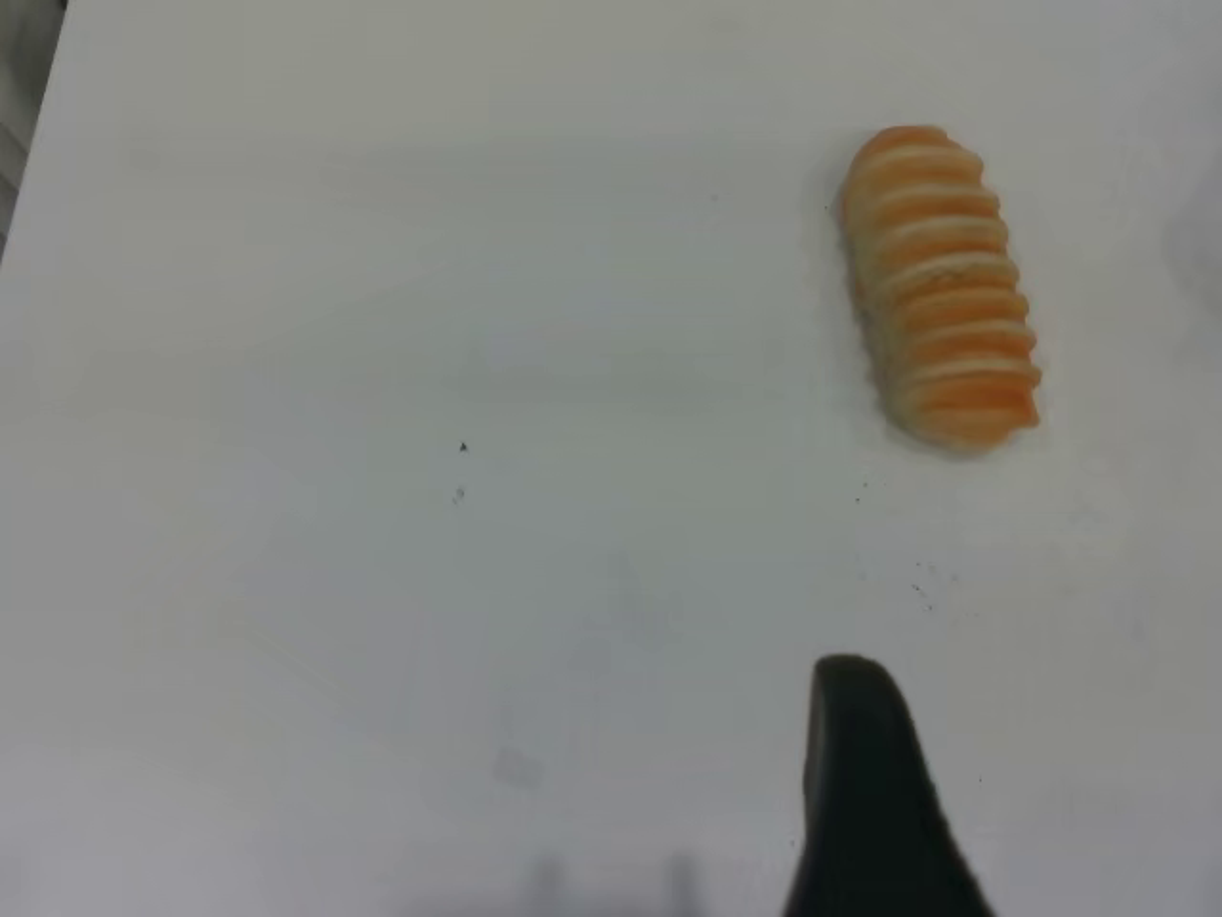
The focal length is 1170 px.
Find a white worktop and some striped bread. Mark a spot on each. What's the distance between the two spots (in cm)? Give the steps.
White worktop: pixel (382, 383), depth ≈ 49.4 cm
Striped bread: pixel (942, 287), depth ≈ 47.3 cm
Offset in the image plane ≈ 23.3 cm
Depth offset = 49.4 − 47.3 = 2.1 cm
Distance = √(offset in the image plane² + depth offset²) = √(23.3² + 2.1²) = 23.4 cm
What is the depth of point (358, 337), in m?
0.502
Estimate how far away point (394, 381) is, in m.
0.495
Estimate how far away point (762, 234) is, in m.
0.524
